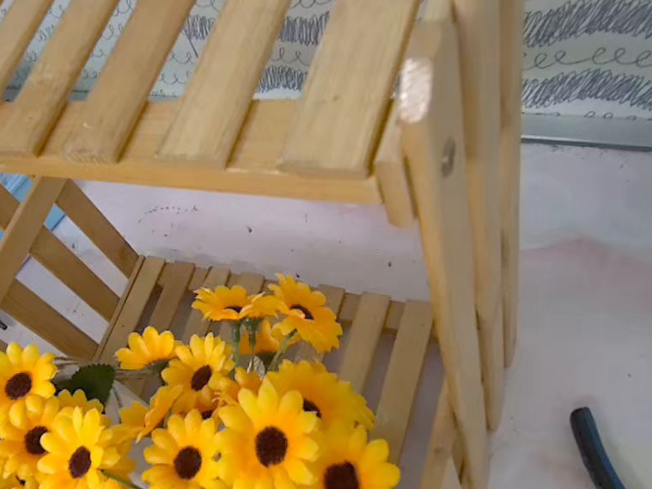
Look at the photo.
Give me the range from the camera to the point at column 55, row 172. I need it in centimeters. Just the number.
15.6
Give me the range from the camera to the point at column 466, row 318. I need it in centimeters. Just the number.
18.2
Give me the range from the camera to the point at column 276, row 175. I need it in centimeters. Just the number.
12.7
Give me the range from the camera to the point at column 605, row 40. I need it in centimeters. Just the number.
42.2
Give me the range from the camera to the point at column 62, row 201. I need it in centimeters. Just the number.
38.1
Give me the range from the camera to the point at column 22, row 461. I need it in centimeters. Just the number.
22.1
